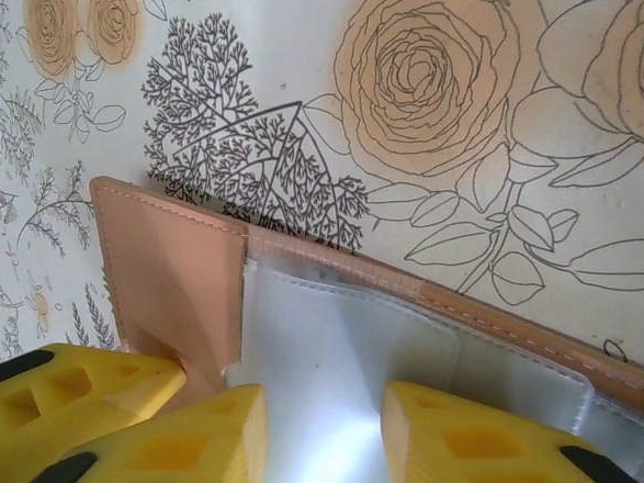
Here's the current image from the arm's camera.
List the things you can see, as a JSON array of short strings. ["tan holder with stitched edges", "clear plastic sleeves", "floral-patterned surface", "yellow gripper fingers"]
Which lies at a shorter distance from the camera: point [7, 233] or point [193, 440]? point [193, 440]
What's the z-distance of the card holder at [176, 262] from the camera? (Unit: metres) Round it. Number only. 0.12
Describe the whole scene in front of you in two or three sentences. An open tan holder with stitched edges and clear plastic sleeves lies on a pale surface printed with peach roses and dark line-drawn leaves and sprigs. Yellow gripper fingers with black parts reach in from the bottom of the view, and a bright reflection shines on the plastic between them.
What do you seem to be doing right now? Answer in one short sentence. I seem to be reaching my yellow gripper fingers toward an open holder with clear plastic sleeves.
